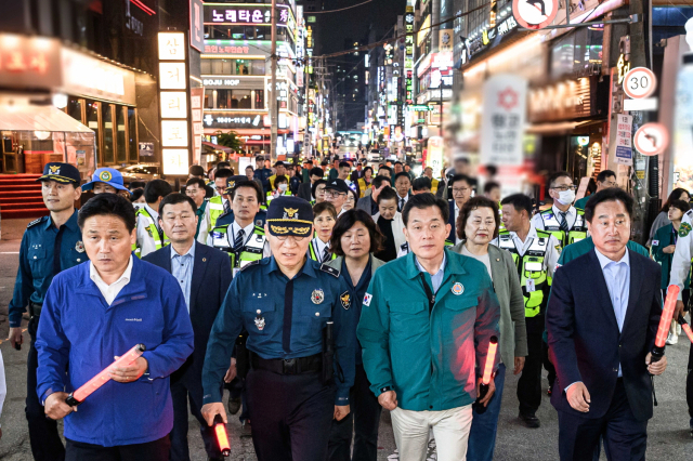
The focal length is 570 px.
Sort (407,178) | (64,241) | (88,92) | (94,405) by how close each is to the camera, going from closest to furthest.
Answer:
1. (88,92)
2. (94,405)
3. (64,241)
4. (407,178)

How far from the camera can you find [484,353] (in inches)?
134

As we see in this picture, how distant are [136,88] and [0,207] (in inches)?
825

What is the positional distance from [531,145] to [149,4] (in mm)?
2155

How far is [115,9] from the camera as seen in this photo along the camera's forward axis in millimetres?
1247

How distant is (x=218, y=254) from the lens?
4348 mm

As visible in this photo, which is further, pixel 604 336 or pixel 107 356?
pixel 604 336

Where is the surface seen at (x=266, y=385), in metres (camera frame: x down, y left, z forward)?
(0.88, 0.45, 3.23)

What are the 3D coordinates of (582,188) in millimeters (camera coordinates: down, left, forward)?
(-207, -1168, 2828)

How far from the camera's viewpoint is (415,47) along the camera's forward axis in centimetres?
7338

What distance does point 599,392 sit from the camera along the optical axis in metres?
3.33

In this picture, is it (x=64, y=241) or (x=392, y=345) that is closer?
(x=392, y=345)

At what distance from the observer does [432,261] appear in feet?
11.0

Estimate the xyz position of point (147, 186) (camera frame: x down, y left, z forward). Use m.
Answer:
(-0.50, 2.27, 6.52)

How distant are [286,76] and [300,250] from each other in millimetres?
69161

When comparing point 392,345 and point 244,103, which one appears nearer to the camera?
point 392,345

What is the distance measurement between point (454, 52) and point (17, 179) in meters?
22.8

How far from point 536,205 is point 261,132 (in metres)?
64.1

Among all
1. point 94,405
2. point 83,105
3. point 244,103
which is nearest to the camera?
point 83,105

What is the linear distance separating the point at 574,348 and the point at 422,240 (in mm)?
1130

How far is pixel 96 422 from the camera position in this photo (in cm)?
274

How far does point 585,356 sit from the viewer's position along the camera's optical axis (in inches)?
134

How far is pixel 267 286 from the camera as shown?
3.33 meters
